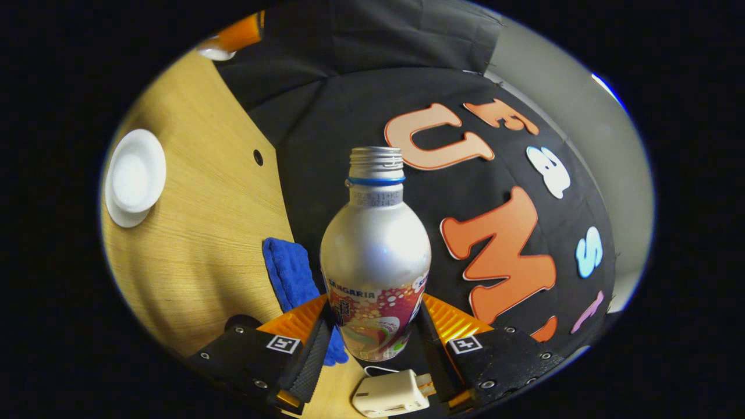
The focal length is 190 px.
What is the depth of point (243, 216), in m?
0.303
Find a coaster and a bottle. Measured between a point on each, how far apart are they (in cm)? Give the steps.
Coaster: pixel (241, 322), depth: about 15.3 cm
Bottle: pixel (375, 250), depth: about 8.2 cm
Gap in the image plane: about 21.8 cm
Depth gap = 15.3 - 8.2 = 7.1 cm
Total distance = sqrt(gap in the image plane^2 + depth gap^2) = sqrt(21.8^2 + 7.1^2) = 22.9 cm
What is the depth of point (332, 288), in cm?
9.3
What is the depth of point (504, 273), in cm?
34.1
